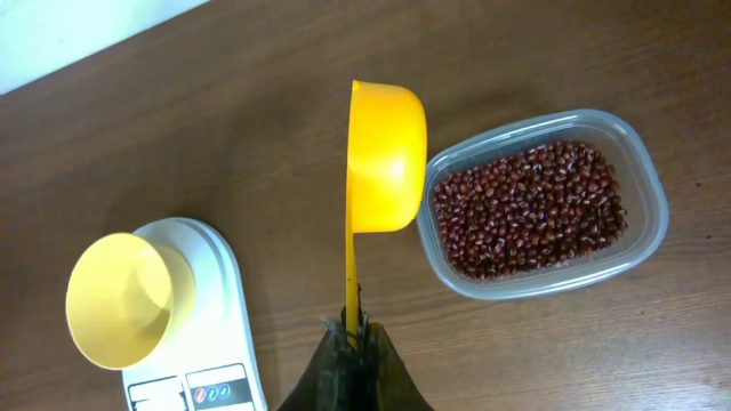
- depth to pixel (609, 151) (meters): 0.27
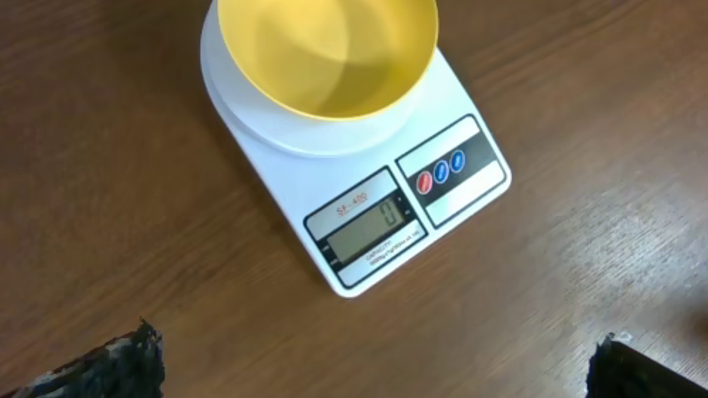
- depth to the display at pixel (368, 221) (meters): 0.31
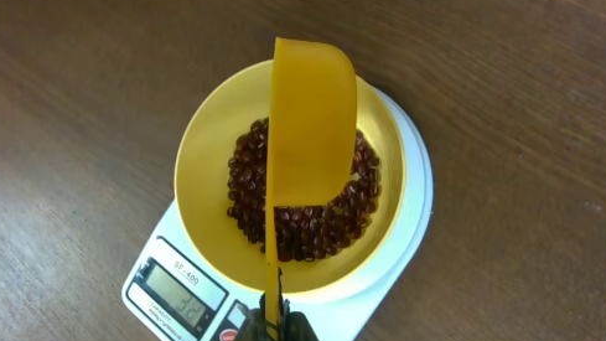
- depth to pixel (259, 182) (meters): 0.24
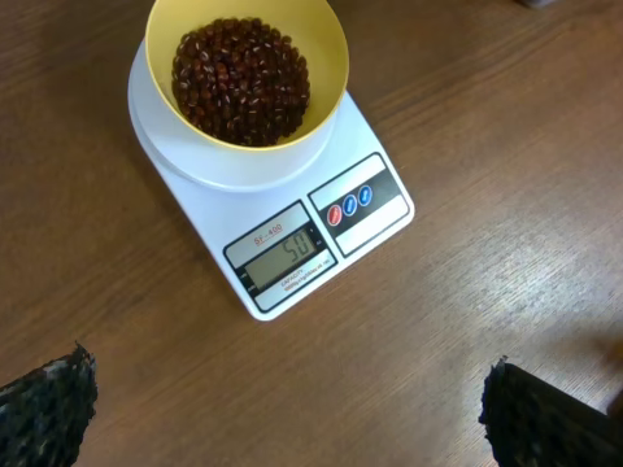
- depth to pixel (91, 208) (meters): 0.29
